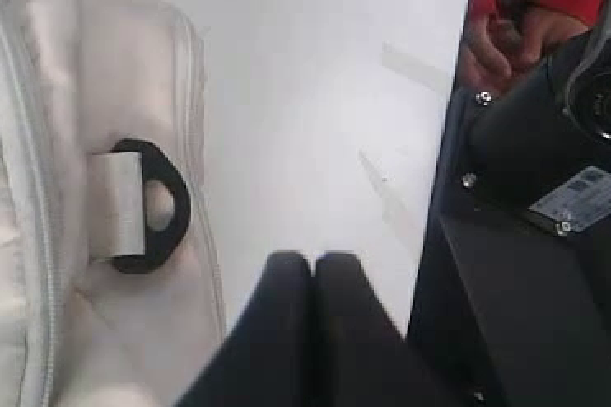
Input: How far in front of the tool tip does the white paper label at (593, 193) sit along the tool axis, ignoring sideways offset, in meters? Reply in plain English.
Output: The white paper label at (593, 193) lies ahead of the gripper tips, along the gripper axis, by 0.327 m.
Input: Before grasping the white paper label at (593, 193), should you move the gripper right? Yes or no?
Output: yes
